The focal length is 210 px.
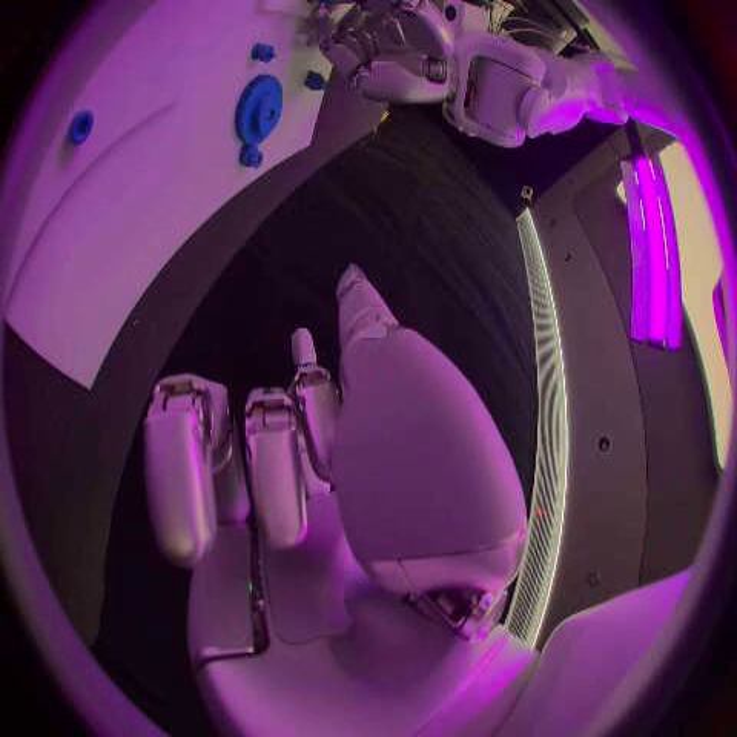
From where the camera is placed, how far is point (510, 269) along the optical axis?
54.52 inches

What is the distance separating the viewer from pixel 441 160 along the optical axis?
1449 millimetres

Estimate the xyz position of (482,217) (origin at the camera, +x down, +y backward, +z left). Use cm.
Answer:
(-106.5, -143.5, -104.6)

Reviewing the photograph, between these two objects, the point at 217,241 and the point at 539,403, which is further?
the point at 539,403

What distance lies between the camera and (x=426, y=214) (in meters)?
1.03

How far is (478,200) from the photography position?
1.53 metres

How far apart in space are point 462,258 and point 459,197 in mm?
680

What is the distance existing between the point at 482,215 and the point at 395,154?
2.949 ft

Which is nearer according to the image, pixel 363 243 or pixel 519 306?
pixel 363 243

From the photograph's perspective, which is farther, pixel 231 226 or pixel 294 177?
pixel 294 177

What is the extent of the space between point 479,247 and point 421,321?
2.948 ft

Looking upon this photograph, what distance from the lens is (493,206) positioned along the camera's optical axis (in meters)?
1.71

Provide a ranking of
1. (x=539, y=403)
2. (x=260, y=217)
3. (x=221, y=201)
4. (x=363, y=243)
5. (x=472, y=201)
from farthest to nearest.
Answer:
(x=472, y=201) → (x=539, y=403) → (x=363, y=243) → (x=260, y=217) → (x=221, y=201)

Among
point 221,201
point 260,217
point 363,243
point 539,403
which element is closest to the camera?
point 221,201

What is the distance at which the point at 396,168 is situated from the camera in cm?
106.0

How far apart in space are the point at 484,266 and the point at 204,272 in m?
1.46

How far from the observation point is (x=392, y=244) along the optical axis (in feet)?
2.73

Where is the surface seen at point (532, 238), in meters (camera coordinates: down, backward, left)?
(-1.202, -1.708, -1.937)

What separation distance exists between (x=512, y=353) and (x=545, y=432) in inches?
18.56

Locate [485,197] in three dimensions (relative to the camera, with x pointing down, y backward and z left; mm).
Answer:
(-1477, -1681, -1315)

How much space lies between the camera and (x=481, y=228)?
1338mm

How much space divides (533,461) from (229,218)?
1.49 meters

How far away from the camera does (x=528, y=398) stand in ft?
3.38
